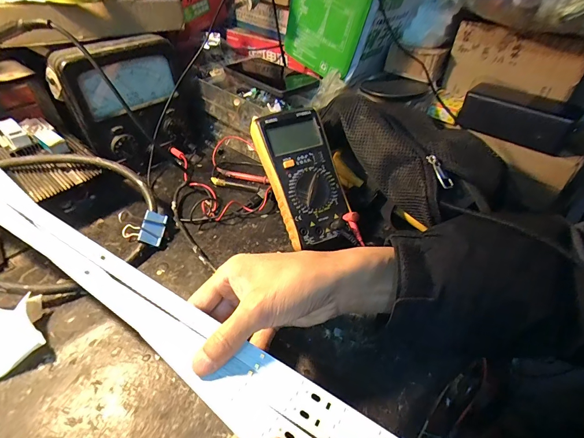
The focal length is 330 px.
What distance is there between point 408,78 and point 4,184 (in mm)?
574

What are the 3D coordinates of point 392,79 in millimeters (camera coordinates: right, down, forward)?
(163, -227, 533)

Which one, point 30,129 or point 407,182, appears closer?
point 407,182

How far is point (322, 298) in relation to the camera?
251 mm

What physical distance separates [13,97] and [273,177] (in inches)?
17.18

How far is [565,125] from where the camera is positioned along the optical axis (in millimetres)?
390

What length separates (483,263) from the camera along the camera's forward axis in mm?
262

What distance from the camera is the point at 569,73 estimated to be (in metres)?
0.39

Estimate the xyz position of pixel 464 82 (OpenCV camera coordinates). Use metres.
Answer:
(0.255, -0.202, 0.485)

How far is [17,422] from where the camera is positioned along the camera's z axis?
260 millimetres

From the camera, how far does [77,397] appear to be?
274 millimetres

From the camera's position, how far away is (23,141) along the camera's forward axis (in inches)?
18.02

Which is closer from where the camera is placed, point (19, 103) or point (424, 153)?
point (424, 153)

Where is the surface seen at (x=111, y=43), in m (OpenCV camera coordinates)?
(-0.249, -0.243, 0.453)

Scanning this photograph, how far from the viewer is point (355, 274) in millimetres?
253

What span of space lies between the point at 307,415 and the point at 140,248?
0.883 feet

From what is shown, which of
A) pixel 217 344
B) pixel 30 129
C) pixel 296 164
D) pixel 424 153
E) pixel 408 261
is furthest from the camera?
pixel 30 129

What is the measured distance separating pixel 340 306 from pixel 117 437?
19.8cm

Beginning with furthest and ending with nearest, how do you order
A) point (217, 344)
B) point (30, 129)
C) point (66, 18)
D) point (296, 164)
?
point (30, 129)
point (66, 18)
point (296, 164)
point (217, 344)

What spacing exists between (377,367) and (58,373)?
0.28 meters

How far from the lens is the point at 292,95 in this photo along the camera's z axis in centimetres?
47.3

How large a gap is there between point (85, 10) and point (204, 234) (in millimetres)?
338

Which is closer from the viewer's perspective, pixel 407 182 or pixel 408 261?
pixel 408 261
